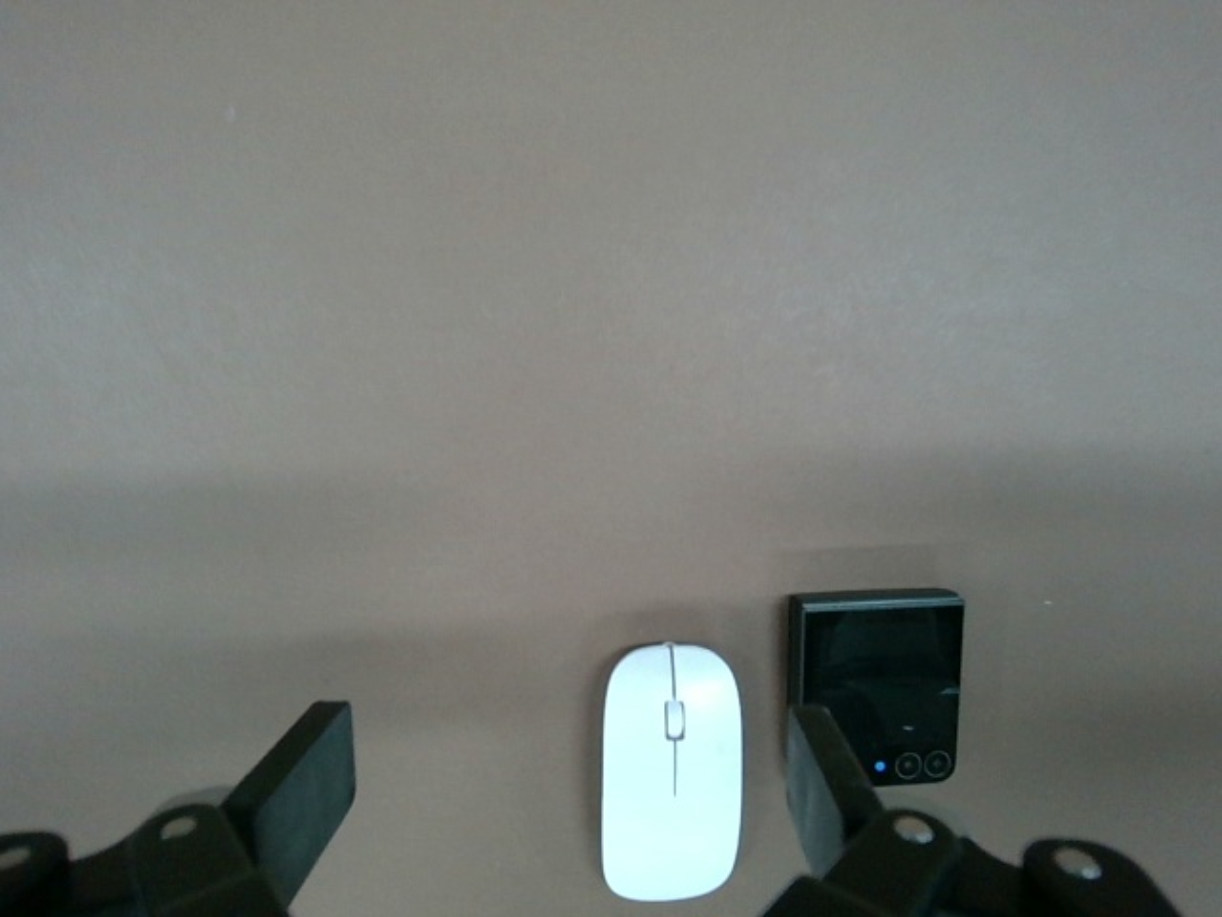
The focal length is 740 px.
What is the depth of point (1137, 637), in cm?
33.6
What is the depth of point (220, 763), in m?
0.299
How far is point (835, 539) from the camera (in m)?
0.317
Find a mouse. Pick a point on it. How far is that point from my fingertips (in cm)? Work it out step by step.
Where the fingertips would meet: at (570, 746), depth: about 16.4 cm
Mouse: at (673, 715), depth: about 29.3 cm
Forward = object depth - fingertip depth = 29.3 - 16.4 = 12.9 cm
Right of the fingertips: about 3.2 cm
Down from the fingertips: about 3.6 cm
Straight-line distance = sqrt(forward^2 + right^2 + down^2) = sqrt(12.9^2 + 3.2^2 + 3.6^2) = 13.8 cm
